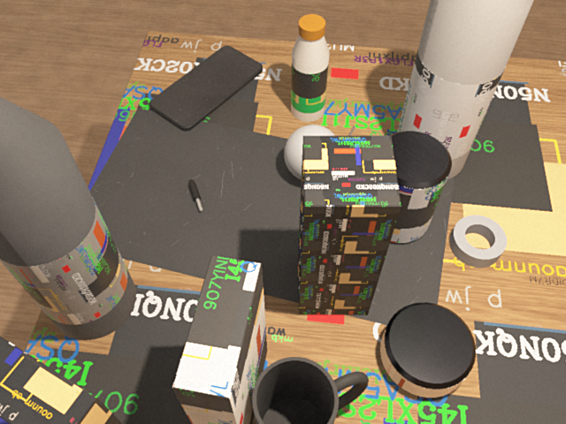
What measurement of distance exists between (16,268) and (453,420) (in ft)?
1.32

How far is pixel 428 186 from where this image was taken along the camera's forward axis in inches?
21.13

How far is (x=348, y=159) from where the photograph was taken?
0.44m

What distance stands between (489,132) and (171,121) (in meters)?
0.41

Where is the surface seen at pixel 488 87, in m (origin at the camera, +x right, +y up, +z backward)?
(0.203, 0.123, -0.556)

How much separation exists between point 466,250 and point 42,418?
1.434 feet

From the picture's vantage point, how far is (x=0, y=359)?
1.173ft

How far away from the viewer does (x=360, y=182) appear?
426mm

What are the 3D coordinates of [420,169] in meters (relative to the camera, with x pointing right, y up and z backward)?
(0.133, 0.042, -0.544)

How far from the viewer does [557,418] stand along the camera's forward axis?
52.1 centimetres

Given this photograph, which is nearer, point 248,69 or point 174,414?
point 174,414

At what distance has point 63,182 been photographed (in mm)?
398

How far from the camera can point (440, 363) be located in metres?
0.51

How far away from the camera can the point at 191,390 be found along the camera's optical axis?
35.5 cm

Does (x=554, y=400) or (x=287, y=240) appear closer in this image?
(x=554, y=400)

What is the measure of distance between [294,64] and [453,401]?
406 millimetres

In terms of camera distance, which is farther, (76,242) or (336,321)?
(336,321)
